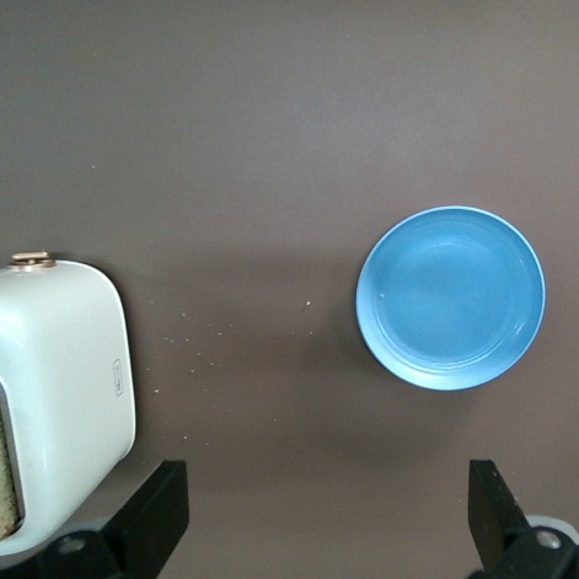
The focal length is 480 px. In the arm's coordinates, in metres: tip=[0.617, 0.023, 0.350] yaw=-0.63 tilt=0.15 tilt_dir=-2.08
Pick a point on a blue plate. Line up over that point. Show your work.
Blue plate: at (450, 289)
Spot straight below the gripper: (344, 268)
Gap right in the image: about 0.113 m
Gap up in the image: about -0.025 m
Image right, in the arm's axes = (cos(yaw), sin(yaw)) = (cos(-0.63), sin(-0.63)) = (0.808, -0.589)
Image up, in the arm's axes = (-sin(yaw), cos(yaw)) = (0.589, 0.808)
Move = gap right * image right + gap up * image up = 0.113 * (0.808, -0.589) + (-0.025) * (0.589, 0.808) = (0.077, -0.087) m
Goal = tip + move = (0.617, 0.023) + (0.077, -0.087) = (0.694, -0.064) m
Distance to move = sqrt(0.077^2 + (-0.087)^2) = 0.116 m
Already lined up (within 0.02 m)? 0.116 >= 0.02, so no
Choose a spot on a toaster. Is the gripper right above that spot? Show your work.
Toaster: at (43, 320)
Spot straight below the gripper: (344, 268)
Gap right in the image: about -0.240 m
Gap up in the image: about -0.009 m
Image right, in the arm's axes = (cos(yaw), sin(yaw)) = (cos(-0.63), sin(-0.63)) = (0.808, -0.589)
Image up, in the arm's axes = (-sin(yaw), cos(yaw)) = (0.589, 0.808)
Move = gap right * image right + gap up * image up = -0.240 * (0.808, -0.589) + (-0.009) * (0.589, 0.808) = (-0.199, 0.134) m
Goal = tip + move = (0.617, 0.023) + (-0.199, 0.134) = (0.418, 0.157) m
Distance to move = sqrt((-0.199)^2 + 0.134^2) = 0.240 m
Lined up (within 0.02 m)? 0.240 >= 0.02, so no
